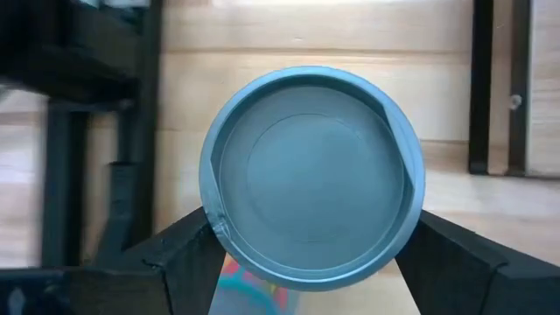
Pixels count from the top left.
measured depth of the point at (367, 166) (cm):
8.7
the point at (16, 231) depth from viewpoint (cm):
21.6
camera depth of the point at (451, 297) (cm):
7.0
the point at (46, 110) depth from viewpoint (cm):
19.7
